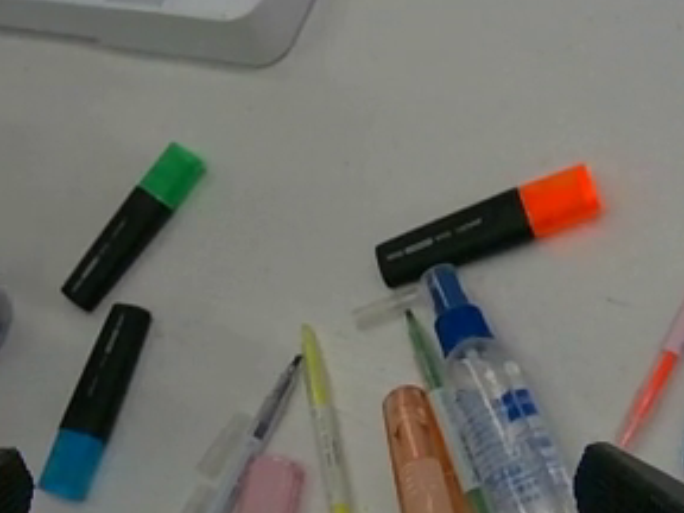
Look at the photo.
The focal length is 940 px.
lens-to-pixel (566,108) distance (inches) ... 18.3
more remote of pixel (321,343) and the glue bottle at (502,421) ... pixel (321,343)
farther-by pixel (255,81) vs pixel (257,480) (inches) ... 5.0
lens-to-pixel (347,46) distance (inches) ... 20.9
deeper object, pixel (654,46) vs pixel (27,96) ... pixel (27,96)
